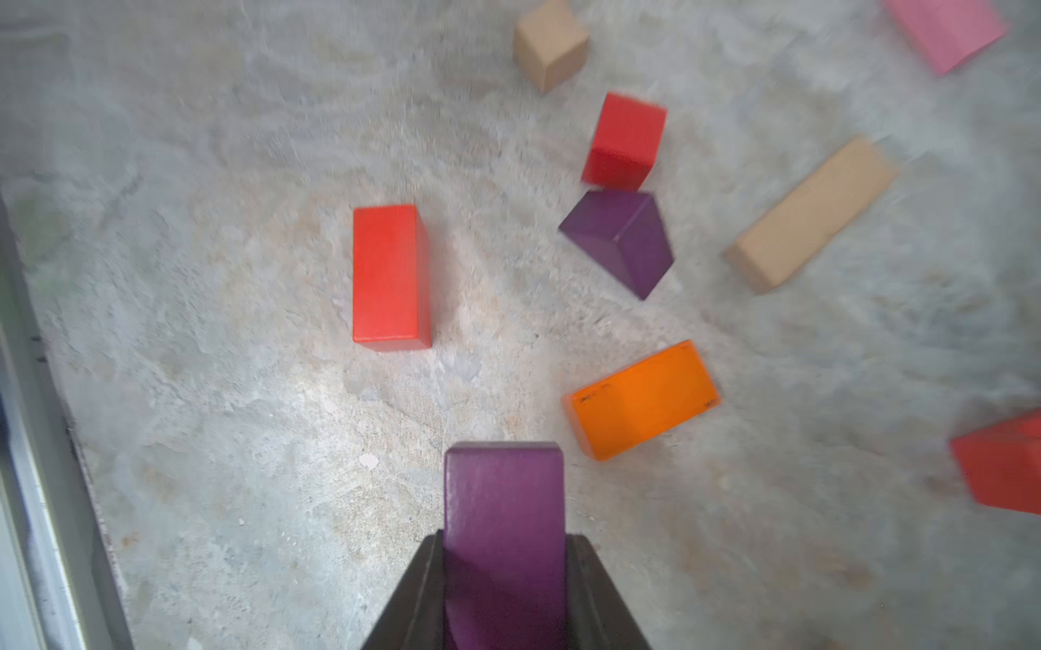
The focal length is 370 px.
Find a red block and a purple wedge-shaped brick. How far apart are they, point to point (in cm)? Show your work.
Red block: at (630, 127), depth ≈ 17.4 cm
Purple wedge-shaped brick: at (612, 224), depth ≈ 17.2 cm
Gap in the image plane ≈ 4.5 cm
Depth gap = 17.4 - 17.2 = 0.2 cm
Total distance = sqrt(gap in the image plane^2 + depth gap^2) = sqrt(4.5^2 + 0.2^2) = 4.5 cm
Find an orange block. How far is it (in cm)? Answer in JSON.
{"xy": [652, 396], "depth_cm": 15.5}
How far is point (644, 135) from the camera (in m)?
0.173
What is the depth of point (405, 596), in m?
0.069
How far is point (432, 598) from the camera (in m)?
0.068
